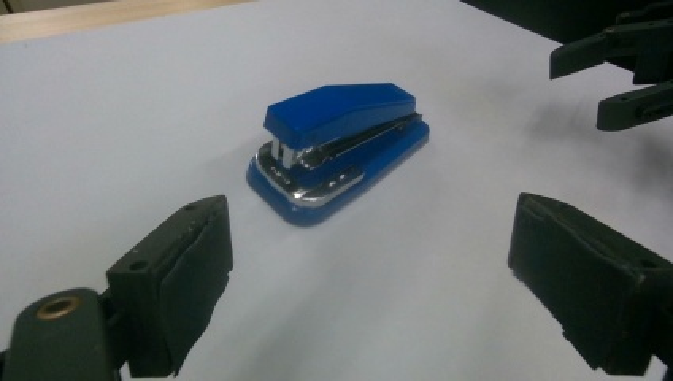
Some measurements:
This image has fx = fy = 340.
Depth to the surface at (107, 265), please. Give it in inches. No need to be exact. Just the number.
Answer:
6
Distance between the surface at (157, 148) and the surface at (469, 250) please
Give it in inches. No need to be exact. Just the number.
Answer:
8
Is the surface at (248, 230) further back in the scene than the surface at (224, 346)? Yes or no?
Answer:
yes
